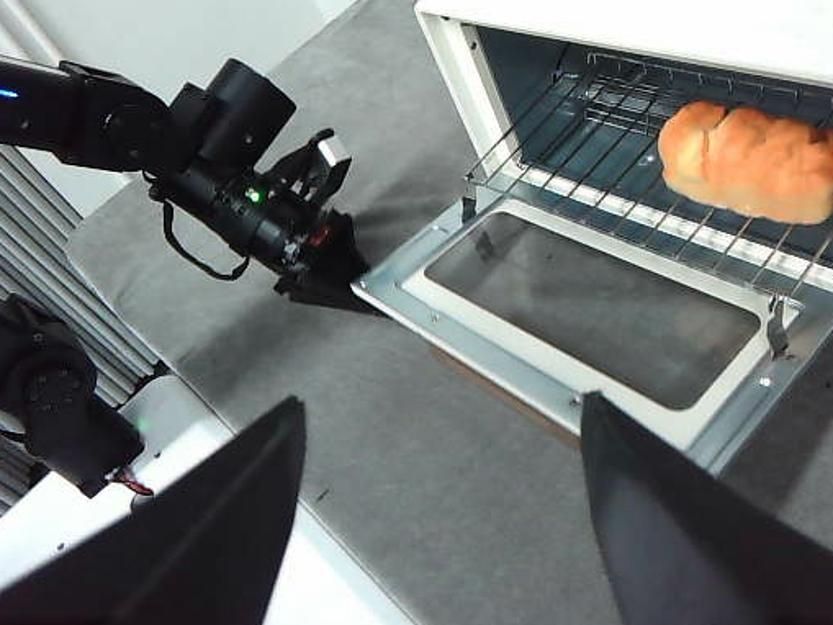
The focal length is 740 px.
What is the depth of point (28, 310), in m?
0.55
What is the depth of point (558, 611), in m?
0.41
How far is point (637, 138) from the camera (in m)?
0.60
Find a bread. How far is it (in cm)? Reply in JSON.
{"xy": [743, 161], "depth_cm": 41.4}
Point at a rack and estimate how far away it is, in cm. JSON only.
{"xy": [576, 152], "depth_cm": 61.7}
